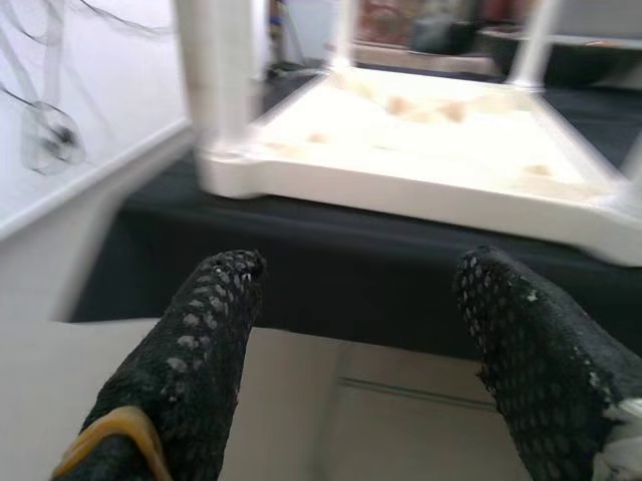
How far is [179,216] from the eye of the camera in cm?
30.0

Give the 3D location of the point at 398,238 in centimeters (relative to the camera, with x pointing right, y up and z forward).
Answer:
(5.3, -0.1, 28.6)

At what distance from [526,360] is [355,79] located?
0.665 m

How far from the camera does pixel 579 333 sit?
0.206 ft

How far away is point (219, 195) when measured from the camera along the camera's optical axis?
12.60 inches

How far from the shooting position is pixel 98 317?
308 mm

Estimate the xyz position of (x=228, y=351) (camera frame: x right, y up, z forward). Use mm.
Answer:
(-17, -21, 73)

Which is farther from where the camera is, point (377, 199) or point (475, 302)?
point (377, 199)

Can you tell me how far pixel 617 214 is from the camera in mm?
274

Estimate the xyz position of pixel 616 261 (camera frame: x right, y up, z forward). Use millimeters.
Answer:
(203, -17, 280)

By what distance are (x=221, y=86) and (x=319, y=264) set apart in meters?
0.143

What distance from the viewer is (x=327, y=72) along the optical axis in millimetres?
698

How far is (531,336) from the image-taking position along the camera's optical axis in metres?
0.069

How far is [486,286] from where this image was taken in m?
0.086

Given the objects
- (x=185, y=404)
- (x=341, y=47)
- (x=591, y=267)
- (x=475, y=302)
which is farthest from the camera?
(x=341, y=47)

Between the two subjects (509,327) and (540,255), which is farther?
(540,255)

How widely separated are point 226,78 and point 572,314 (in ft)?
0.881

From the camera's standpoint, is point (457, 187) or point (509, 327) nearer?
point (509, 327)

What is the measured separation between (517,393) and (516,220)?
24.6 centimetres

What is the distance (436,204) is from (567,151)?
246mm

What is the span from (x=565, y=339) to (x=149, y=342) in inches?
2.55

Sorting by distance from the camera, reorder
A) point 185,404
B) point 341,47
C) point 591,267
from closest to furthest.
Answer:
1. point 185,404
2. point 591,267
3. point 341,47

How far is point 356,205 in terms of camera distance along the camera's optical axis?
0.313 metres
